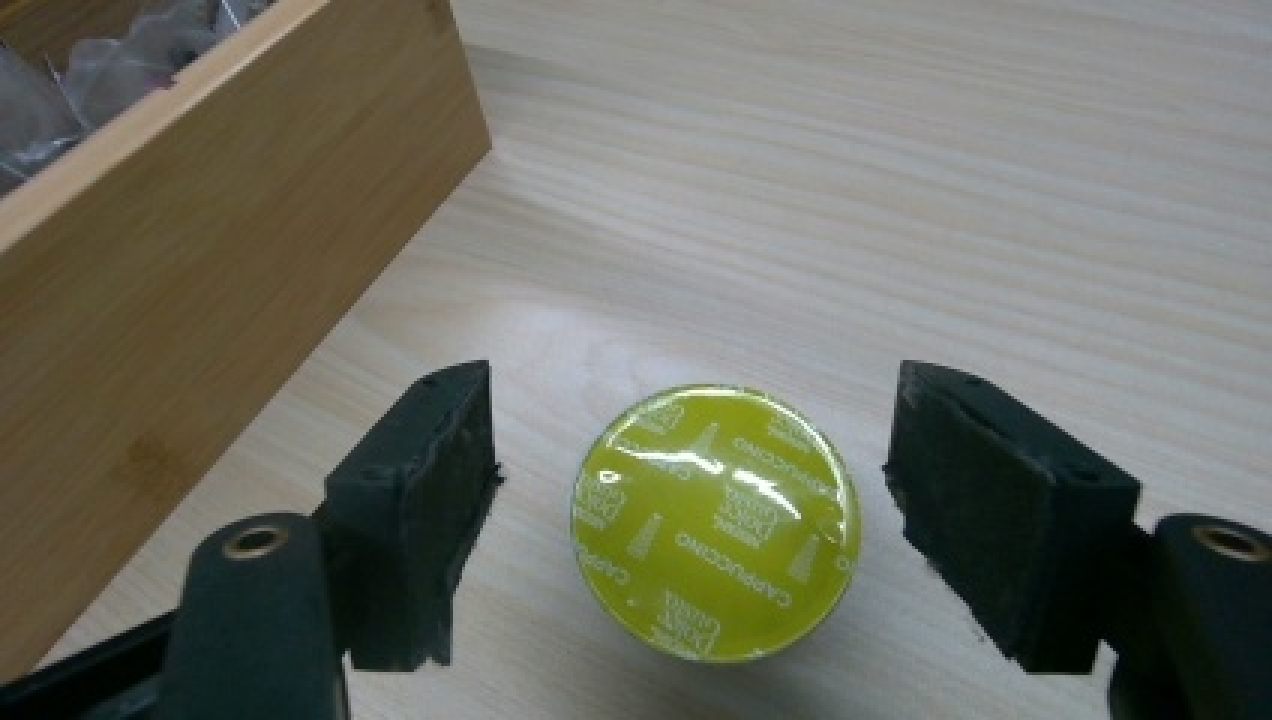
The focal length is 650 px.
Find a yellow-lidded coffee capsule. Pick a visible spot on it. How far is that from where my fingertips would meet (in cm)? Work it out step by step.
Where the fingertips would meet: at (686, 397), depth ≈ 11.2 cm
Yellow-lidded coffee capsule: at (715, 520), depth ≈ 11.7 cm
Ahead = object depth − fingertip depth = 11.7 − 11.2 = 0.5 cm
Right of the fingertips ≈ 0.6 cm
Down from the fingertips ≈ 2.2 cm
Distance = √(ahead² + right² + down²) = √(0.5² + 0.6² + 2.2²) = 2.3 cm
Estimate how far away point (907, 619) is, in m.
0.138
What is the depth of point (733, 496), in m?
0.119
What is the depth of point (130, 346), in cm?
14.1
